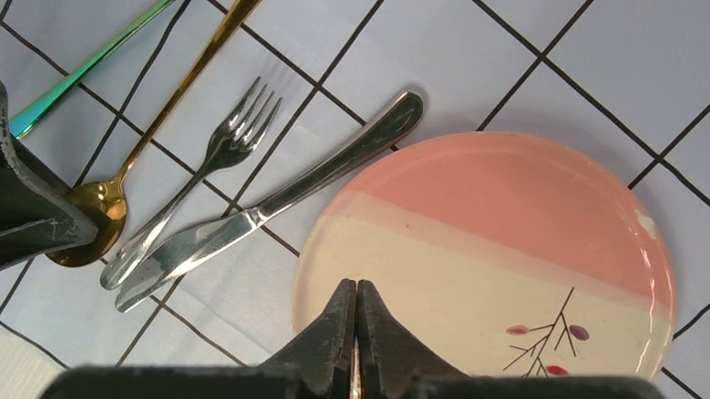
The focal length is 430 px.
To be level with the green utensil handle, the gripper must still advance 13 centimeters.
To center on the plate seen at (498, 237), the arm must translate right.
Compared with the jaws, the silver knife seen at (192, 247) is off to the left.
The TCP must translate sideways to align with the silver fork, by 7 centimeters left.
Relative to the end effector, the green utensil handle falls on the left.
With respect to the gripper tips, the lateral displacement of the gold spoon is 15 centimeters left.
